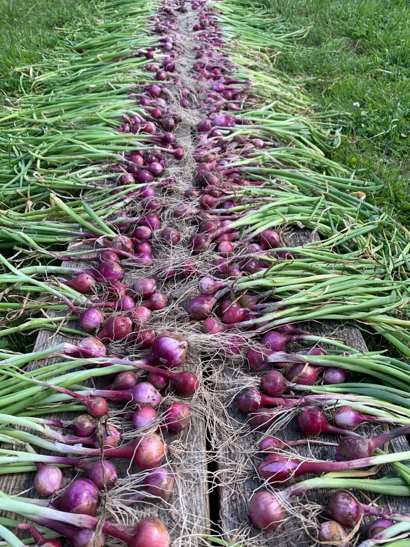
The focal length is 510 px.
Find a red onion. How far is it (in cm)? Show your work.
Pixel: (133, 451)
Opposite edges: (67, 451), (166, 451)
Apparent span = 166 - 67 = 99 px
True span ≈ 15.0 cm
Depth = focal length × true span / apparent span = 510 × 15.0 / 99 = 77.3 cm
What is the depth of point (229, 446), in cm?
84.3
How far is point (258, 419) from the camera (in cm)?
85.2
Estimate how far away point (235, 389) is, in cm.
89.9
